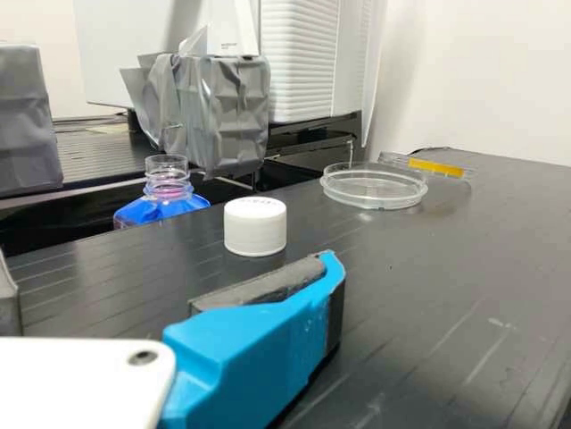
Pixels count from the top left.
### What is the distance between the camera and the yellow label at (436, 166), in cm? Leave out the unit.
41.5

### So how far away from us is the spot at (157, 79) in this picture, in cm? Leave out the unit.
47.6

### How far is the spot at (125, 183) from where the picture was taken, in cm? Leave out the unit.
40.2

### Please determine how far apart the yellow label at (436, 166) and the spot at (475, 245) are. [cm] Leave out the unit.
17.6

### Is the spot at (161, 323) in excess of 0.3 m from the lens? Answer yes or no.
no

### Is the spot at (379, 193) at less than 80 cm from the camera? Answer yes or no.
yes

